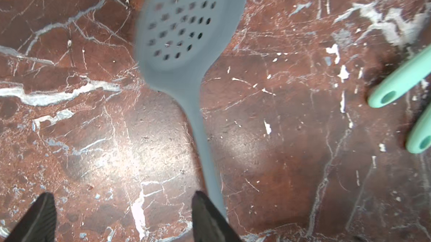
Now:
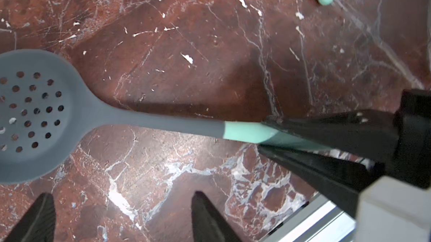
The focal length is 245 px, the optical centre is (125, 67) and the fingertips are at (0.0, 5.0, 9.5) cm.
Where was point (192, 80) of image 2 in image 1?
[259, 149]
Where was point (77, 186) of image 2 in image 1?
[109, 182]
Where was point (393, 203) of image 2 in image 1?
out of view
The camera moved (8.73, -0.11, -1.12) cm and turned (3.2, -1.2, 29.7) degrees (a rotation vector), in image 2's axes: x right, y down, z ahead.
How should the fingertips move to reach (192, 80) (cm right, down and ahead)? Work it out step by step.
In image 1: (259, 149)
Lens distortion: small
With the camera's turn undone = (259, 149) rotated by (-3.2, 1.2, -29.7) degrees = (294, 84)
Disparity in x = 294 − 192 = 102 px
Pixels from centre = 294 − 125 = 169 px
Depth = (focal length × move right − pixels from centre × move ahead) ÷ disparity = (245 × 8.73 − 169 × (-1.12)) ÷ 102 = (2138.85 − (-189.28)) ÷ 102 = 2328.13 ÷ 102 = 22.8 cm
Right of the camera = (x − centre x) × depth ÷ focal length = (192 − 125) × 22.8 ÷ 245 = 6.2 cm
Down from the camera = (y − centre y) × depth ÷ focal length = (80 − 67) × 22.8 ÷ 245 = 1.2 cm
From the fingertips = (right, down, depth) − fingertips = (6.2, 1.2, 22.8) − (0.0, 5.0, 9.5) = (6.2, -3.8, 13.3) cm
Between the fingers? no
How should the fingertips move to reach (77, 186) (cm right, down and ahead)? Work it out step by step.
In image 1: (109, 182)
Lens distortion: small
With the camera's turn undone = (109, 182) rotated by (-3.2, 1.2, -29.7) degrees = (178, 190)
Disparity in x = 178 − 77 = 101 px
Pixels from centre = 178 − 125 = 53 px
Depth = (focal length × move right − pixels from centre × move ahead) ÷ disparity = (245 × 8.73 − 53 × (-1.12)) ÷ 101 = (2138.85 − (-59.36)) ÷ 101 = 2198.21 ÷ 101 = 21.8 cm
Right of the camera ≈ -4.3 cm
Down from the camera ≈ 10.0 cm
From the fingertips = (right, down, depth) − fingertips = (-4.3, 10.0, 21.8) − (0.0, 5.0, 9.5) = (-4.3, 5.0, 12.3) cm
Between the fingers? no
